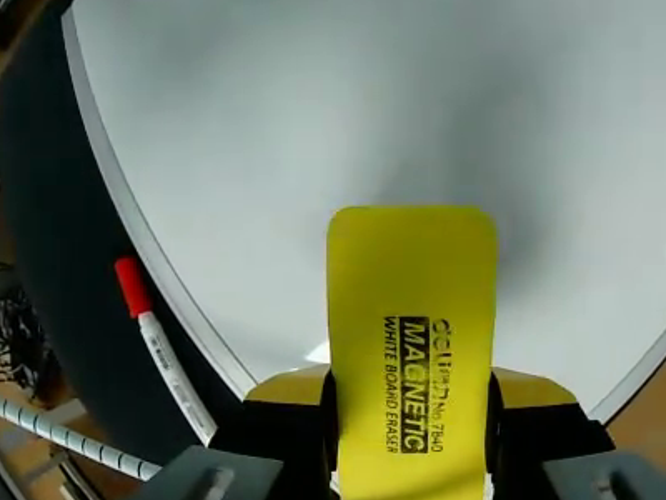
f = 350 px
Prompt: How far off is the point at x=490, y=340 from the red-capped marker seen at x=149, y=325?
Response: The point at x=490, y=340 lies at a distance from the red-capped marker seen at x=149, y=325 of about 198 millimetres.

Prompt: Tell me which of the red-capped marker seen at x=149, y=325 and the yellow eraser seen at x=412, y=295 is more distant from the lens.
Response: Comparing the yellow eraser seen at x=412, y=295 and the red-capped marker seen at x=149, y=325, the more distant object is the red-capped marker.

Prompt: Is the point at x=125, y=255 or is the point at x=318, y=145 the farther one from the camera?
Response: Given the point at x=125, y=255 and the point at x=318, y=145, the farther one from the lens is the point at x=125, y=255.

Prompt: What's the 3D distance the yellow eraser seen at x=412, y=295 to the point at x=480, y=225?
Response: The real-world distance between the yellow eraser seen at x=412, y=295 and the point at x=480, y=225 is approximately 26 millimetres.

Prompt: Need depth of the point at x=490, y=340 from the camera.
Response: The camera's distance to the point at x=490, y=340 comes out to 84 millimetres.

